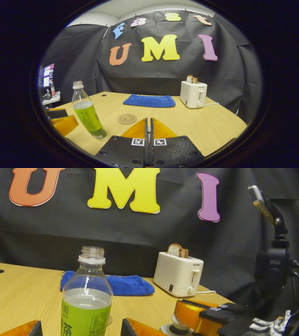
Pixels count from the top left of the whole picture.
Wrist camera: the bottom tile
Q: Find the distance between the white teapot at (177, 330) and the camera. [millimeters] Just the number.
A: 233
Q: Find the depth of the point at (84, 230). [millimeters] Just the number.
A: 637
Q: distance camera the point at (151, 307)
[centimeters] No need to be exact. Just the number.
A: 45
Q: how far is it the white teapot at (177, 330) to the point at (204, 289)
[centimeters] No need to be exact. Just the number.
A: 55
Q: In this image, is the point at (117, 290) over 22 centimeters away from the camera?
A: yes
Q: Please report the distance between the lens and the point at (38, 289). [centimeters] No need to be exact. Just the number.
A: 39
